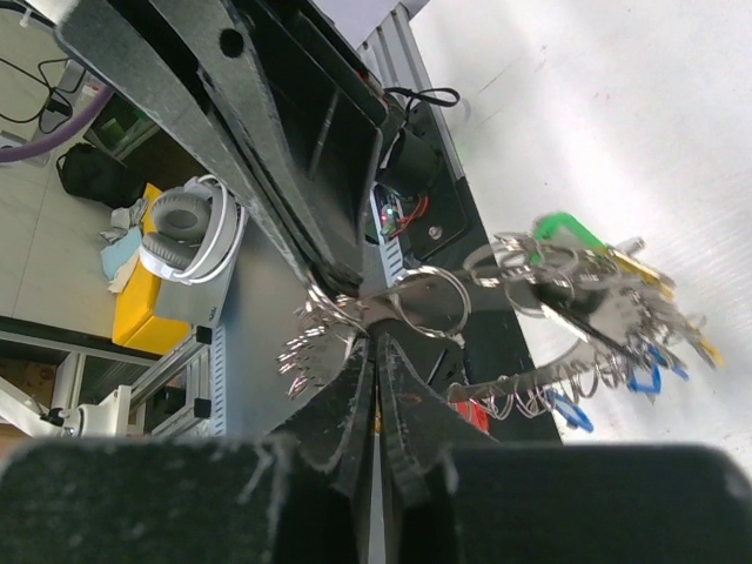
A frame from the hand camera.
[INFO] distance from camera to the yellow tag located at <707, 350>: 31.6 centimeters
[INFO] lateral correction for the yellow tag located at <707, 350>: right
